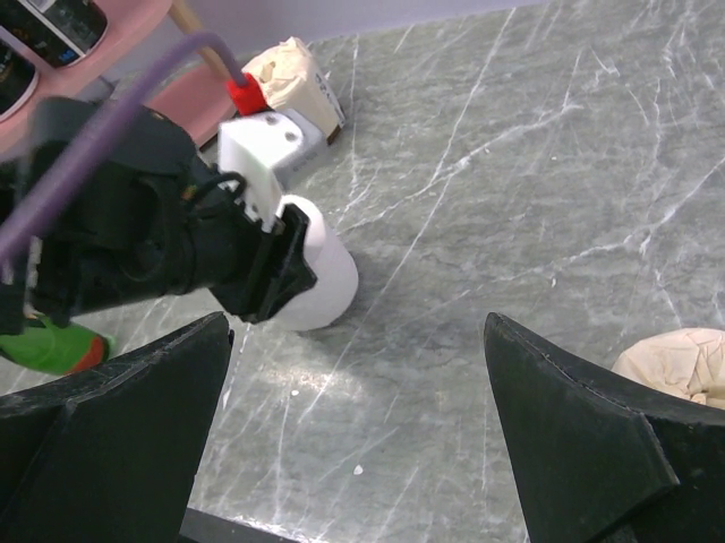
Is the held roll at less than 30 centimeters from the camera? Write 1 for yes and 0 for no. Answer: 0
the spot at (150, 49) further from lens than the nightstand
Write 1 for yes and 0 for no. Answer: This photo doesn't show any nightstand.
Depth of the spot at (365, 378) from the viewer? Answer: roughly 46.1 centimeters
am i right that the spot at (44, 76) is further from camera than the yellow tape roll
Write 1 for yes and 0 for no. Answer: I can't tell, because I don't see any yellow tape roll.
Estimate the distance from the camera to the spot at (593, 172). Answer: roughly 47.8 centimeters
